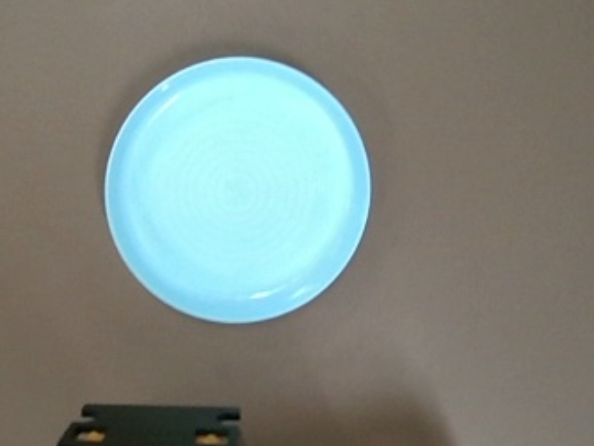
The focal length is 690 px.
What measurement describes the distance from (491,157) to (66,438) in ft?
1.464

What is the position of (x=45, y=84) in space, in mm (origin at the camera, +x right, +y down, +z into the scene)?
(-176, -98, 474)

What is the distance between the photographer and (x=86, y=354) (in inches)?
20.07

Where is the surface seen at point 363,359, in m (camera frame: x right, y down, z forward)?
(0.051, 0.107, 0.540)

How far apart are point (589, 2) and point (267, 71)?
0.224 metres

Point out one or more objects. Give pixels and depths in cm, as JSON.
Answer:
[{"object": "blue plate", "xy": [237, 187], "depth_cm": 50.0}]

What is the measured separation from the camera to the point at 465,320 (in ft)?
1.786

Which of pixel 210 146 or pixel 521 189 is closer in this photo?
pixel 210 146

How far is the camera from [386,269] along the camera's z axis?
52.9 cm

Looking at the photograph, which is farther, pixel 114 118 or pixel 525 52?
pixel 525 52

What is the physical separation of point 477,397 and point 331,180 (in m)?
0.211

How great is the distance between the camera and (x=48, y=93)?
0.475m

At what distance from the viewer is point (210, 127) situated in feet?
1.611

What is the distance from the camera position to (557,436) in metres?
0.572

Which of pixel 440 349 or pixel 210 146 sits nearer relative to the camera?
pixel 210 146

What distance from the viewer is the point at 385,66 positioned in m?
0.504

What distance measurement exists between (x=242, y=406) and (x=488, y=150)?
264mm

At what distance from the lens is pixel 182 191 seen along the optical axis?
0.495 meters
